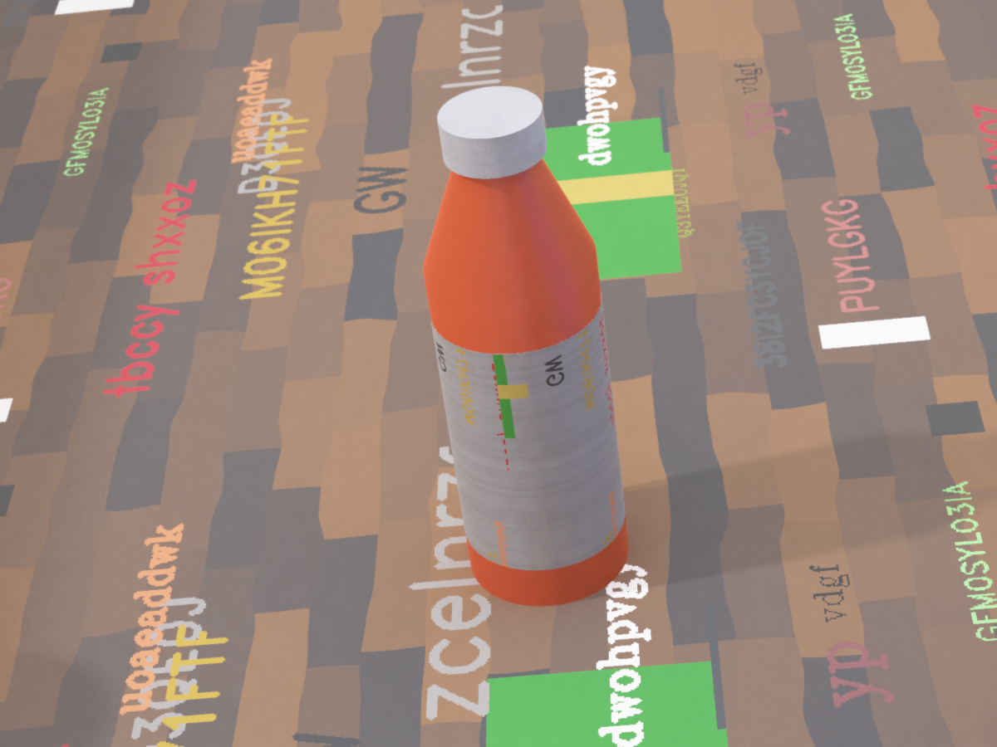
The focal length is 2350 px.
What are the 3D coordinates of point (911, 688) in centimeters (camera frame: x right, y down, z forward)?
(12.2, 9.3, 69.1)

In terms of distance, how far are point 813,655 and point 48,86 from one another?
51.9cm

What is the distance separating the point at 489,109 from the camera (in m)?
0.667

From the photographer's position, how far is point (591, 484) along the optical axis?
719 mm

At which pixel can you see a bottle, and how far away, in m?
[523, 359], 0.684 m

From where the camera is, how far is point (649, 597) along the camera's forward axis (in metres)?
0.737

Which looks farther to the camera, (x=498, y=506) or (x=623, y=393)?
(x=623, y=393)

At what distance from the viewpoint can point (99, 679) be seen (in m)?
0.736

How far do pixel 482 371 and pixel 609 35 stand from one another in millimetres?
393

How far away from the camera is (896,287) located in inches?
33.90

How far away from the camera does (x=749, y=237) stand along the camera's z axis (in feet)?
2.952

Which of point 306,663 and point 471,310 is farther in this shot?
point 306,663

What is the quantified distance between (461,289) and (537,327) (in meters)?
0.025

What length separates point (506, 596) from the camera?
0.742 metres

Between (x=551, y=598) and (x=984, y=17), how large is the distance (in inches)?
16.23

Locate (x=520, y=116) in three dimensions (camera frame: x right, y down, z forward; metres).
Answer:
(0.006, -0.072, 0.662)

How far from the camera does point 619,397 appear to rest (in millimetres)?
826
